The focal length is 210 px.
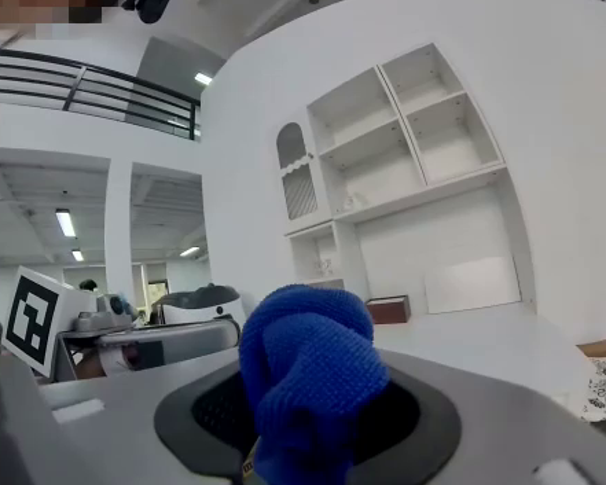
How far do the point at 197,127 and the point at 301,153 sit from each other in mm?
2255

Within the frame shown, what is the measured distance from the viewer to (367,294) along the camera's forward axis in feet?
3.325

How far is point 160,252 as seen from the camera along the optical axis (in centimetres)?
444.9

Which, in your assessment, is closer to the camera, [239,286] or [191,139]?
[239,286]

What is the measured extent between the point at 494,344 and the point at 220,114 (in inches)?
106.10

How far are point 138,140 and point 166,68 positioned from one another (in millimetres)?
2261

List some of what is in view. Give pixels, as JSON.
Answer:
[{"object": "cloth", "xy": [308, 400]}]

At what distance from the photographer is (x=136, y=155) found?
1636 mm

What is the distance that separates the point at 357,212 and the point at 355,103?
0.652 m

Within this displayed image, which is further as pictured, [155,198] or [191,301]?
[155,198]

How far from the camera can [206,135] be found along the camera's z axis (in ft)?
7.035

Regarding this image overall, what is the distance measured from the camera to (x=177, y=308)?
45.42 inches

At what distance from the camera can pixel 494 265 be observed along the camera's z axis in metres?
0.684

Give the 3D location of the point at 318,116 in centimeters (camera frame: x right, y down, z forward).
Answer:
(8.1, -71.1, 105.4)

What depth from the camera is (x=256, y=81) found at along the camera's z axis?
1601 millimetres

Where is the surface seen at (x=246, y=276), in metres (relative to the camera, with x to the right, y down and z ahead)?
(-0.464, 0.284, 1.674)

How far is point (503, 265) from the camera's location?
65.8 centimetres
